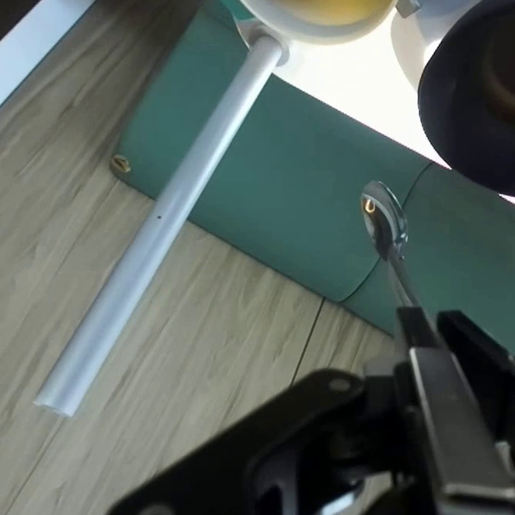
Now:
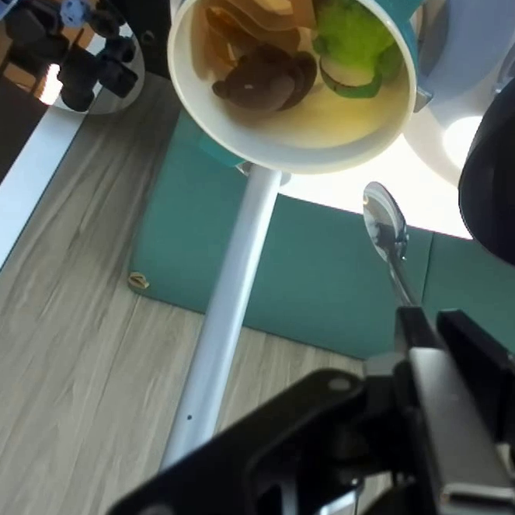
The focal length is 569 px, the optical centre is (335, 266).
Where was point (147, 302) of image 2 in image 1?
[124, 187]
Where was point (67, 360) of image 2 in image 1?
[36, 221]
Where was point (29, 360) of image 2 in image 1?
[0, 212]
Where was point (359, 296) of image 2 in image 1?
[326, 230]
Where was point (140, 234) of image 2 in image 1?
[133, 118]
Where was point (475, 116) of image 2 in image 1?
hidden
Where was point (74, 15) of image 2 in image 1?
out of view
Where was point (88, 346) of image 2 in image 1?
[59, 213]
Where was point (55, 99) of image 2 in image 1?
out of view
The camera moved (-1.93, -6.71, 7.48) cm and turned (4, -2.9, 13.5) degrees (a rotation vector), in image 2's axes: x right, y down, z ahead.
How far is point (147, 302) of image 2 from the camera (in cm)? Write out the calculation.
In image 1: (124, 187)
Lens distortion: small
Without the rotation = (124, 187) rotated by (-4, 2.9, -13.5) degrees = (149, 275)
Disparity in y = 275 − 302 = -27 px
Pixels from centre = 275 − 266 = 9 px
Depth = (focal length × move down − pixels from centre × move ahead) / disparity = (569 × (-6.71) − 9 × 7.48) / (-27) = (-3817.99 − 67.32) / (-27) = -3885.31 / (-27) = 143.9 cm
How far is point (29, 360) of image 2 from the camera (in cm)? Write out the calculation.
In image 1: (0, 212)
Lens distortion: small
Without the rotation = (0, 212) rotated by (-4, 2.9, -13.5) degrees = (39, 327)
Disparity in y = 327 − 360 = -33 px
Pixels from centre = 327 − 266 = 61 px
Depth = (focal length × move down − pixels from centre × move ahead) / disparity = (569 × (-6.71) − 61 × 7.48) / (-33) = (-3817.99 − 456.28) / (-33) = -4274.27 / (-33) = 129.5 cm
